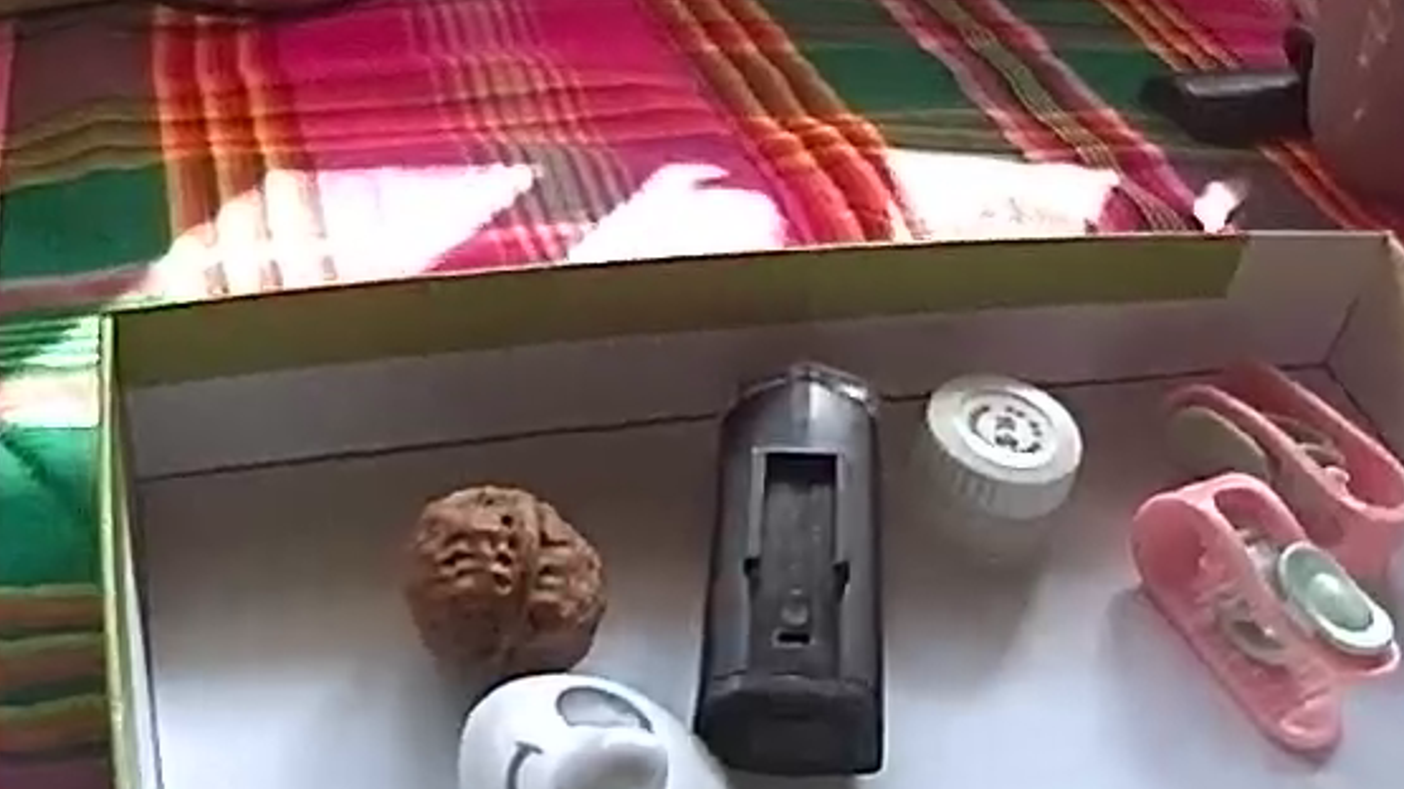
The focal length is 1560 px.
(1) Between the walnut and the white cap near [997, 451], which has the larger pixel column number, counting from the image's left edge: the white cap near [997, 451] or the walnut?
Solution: the white cap
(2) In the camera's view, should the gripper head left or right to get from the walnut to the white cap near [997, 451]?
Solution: right
